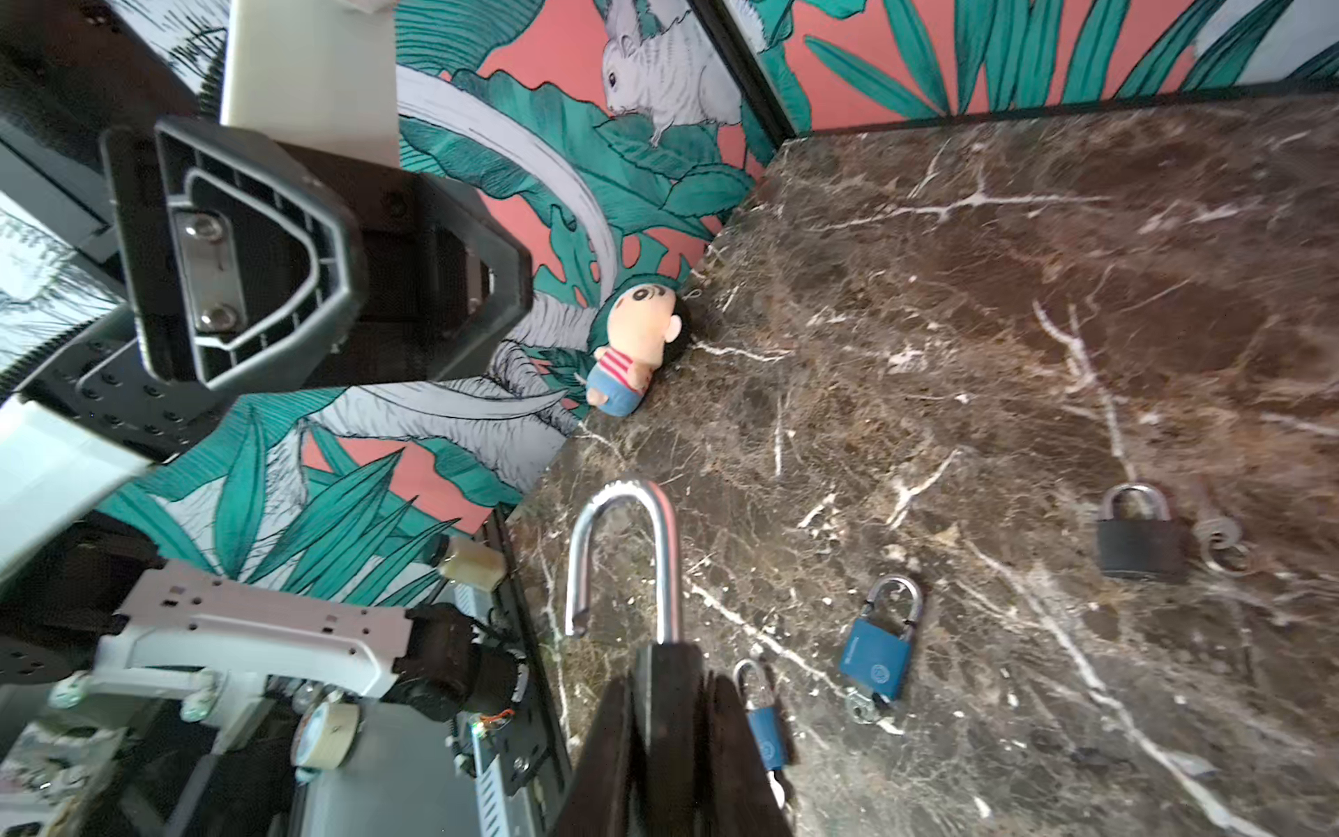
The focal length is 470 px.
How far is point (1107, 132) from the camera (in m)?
0.37
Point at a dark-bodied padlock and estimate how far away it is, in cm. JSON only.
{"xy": [1137, 542], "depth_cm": 24.8}
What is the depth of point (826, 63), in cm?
58.9
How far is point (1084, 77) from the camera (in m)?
0.41
